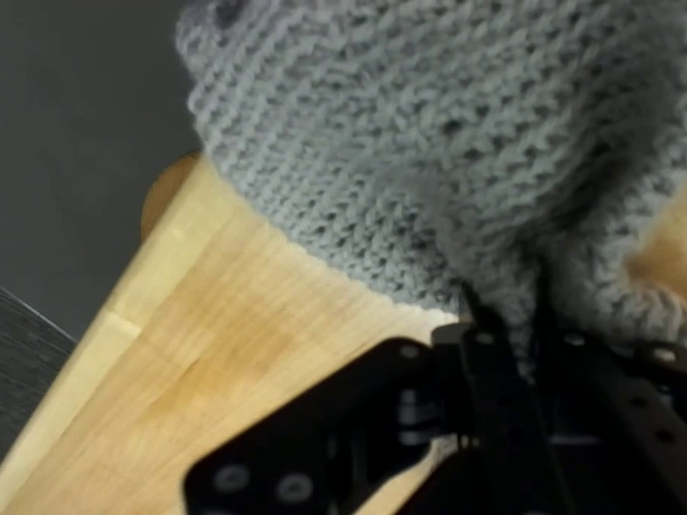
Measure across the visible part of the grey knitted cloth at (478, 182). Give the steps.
Physical size ≈ 12.6 cm
Edge pixels: (230, 182), (684, 182)
Size in pixels = 684 - 230 = 454 px
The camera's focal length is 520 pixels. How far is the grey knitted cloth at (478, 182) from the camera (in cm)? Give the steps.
Depth = focal length * physical size / size in pixels = 520 * 12.6 / 454 = 14.4 cm
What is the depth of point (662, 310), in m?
0.138
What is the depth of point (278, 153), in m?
0.154
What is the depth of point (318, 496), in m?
0.084
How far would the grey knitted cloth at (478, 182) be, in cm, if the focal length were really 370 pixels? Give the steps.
Depth = focal length * physical size / size in pixels = 370 * 12.6 / 454 = 10.3 cm
